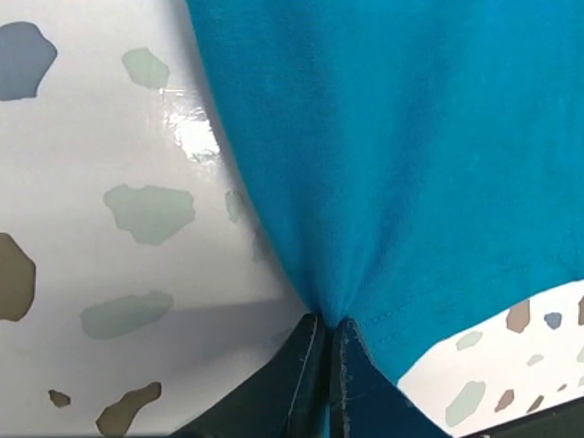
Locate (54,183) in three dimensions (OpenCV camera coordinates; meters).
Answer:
(-0.049, -0.007, 0.122)

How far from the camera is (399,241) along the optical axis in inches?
6.07

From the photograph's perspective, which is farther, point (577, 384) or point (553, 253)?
point (577, 384)

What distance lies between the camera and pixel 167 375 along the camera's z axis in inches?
5.85

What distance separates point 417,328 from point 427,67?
3.21 inches

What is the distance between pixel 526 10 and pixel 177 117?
0.10 m

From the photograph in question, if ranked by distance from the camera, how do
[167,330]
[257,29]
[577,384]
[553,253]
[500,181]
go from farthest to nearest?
1. [577,384]
2. [553,253]
3. [500,181]
4. [167,330]
5. [257,29]

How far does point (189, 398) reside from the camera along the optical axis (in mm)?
154

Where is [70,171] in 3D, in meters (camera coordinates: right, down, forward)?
(-0.046, -0.010, 0.123)

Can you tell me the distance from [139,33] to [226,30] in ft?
0.06

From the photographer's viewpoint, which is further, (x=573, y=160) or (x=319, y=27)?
(x=573, y=160)

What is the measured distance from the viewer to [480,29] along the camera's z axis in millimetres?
143

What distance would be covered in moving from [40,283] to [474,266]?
4.83 inches

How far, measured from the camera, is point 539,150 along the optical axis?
16.8 cm

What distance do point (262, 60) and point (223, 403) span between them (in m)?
0.07

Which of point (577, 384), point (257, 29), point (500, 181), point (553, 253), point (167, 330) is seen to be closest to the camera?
point (257, 29)

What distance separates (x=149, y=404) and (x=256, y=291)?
4.0cm

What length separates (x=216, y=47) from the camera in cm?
12.1

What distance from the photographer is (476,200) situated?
0.17m

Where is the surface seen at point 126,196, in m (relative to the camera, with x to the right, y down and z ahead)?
(-0.036, -0.005, 0.129)

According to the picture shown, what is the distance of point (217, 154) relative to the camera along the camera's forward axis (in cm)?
13.3

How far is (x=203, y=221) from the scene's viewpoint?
0.451 feet
